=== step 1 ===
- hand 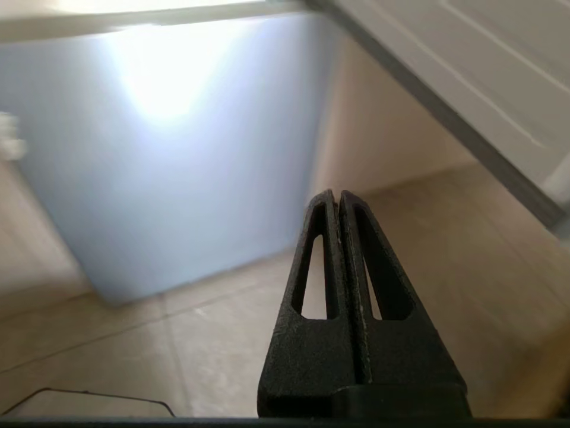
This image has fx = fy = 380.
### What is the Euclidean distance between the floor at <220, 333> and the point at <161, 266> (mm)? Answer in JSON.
{"estimate_mm": 255}

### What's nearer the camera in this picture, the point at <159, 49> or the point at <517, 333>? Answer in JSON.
{"estimate": "point at <159, 49>"}

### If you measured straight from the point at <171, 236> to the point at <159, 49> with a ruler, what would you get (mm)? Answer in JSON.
{"estimate_mm": 482}

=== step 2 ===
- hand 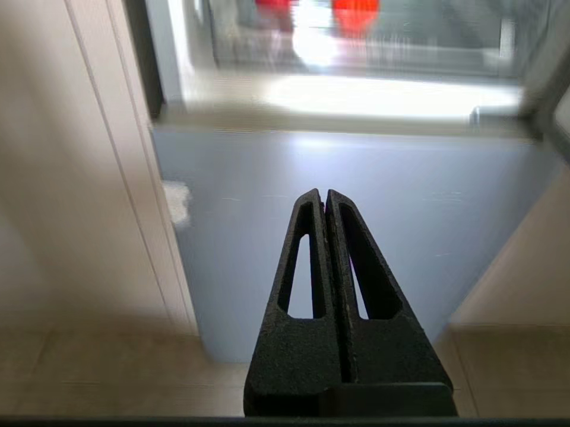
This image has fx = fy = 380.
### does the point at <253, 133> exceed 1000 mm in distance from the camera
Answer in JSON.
{"estimate": false}

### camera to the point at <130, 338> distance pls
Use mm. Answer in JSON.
{"estimate_mm": 1152}

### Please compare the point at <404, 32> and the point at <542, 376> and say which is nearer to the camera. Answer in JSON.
{"estimate": "point at <404, 32>"}

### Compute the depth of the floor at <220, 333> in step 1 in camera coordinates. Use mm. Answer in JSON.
{"estimate_mm": 1111}

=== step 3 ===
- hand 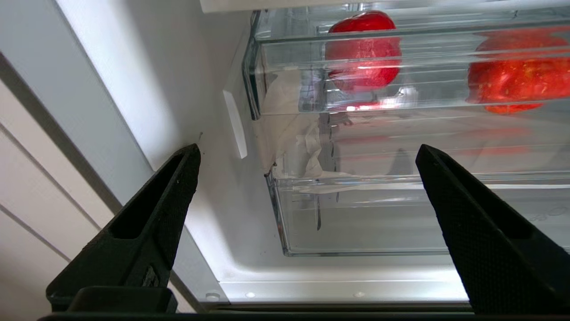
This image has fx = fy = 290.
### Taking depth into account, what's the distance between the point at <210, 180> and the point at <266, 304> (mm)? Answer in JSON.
{"estimate_mm": 128}

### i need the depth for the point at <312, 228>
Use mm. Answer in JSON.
{"estimate_mm": 218}

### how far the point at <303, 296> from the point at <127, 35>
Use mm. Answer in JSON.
{"estimate_mm": 201}

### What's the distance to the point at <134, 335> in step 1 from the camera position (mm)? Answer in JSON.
{"estimate_mm": 1097}

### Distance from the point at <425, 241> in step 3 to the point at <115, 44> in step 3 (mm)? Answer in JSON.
{"estimate_mm": 219}

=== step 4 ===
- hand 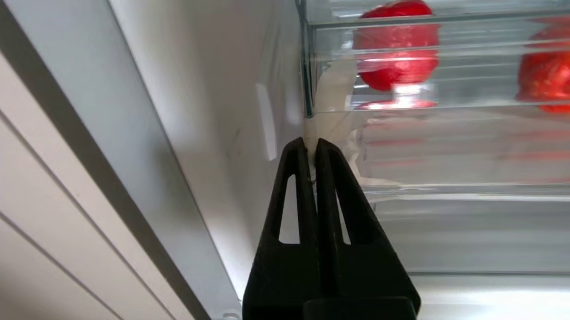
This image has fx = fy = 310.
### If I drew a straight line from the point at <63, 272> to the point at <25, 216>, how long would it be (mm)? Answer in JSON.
{"estimate_mm": 66}

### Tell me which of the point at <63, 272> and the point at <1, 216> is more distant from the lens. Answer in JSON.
{"estimate": "point at <63, 272>"}

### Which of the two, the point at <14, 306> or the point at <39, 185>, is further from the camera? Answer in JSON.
{"estimate": "point at <14, 306>"}

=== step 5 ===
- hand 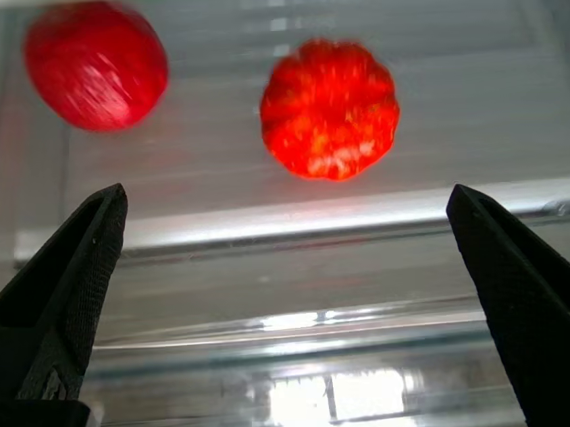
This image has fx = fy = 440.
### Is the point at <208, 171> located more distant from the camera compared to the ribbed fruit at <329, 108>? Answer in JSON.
{"estimate": true}

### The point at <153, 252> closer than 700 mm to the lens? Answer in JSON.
{"estimate": true}

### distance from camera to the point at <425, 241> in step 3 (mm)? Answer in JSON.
{"estimate_mm": 210}

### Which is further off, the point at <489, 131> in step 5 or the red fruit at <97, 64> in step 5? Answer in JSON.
{"estimate": "point at <489, 131> in step 5"}

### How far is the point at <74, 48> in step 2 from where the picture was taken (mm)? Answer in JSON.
{"estimate_mm": 533}

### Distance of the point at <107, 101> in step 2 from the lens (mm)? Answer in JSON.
{"estimate_mm": 592}

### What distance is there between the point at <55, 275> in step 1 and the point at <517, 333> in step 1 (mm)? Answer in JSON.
{"estimate_mm": 1339}

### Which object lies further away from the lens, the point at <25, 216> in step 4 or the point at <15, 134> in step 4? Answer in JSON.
{"estimate": "point at <25, 216> in step 4"}

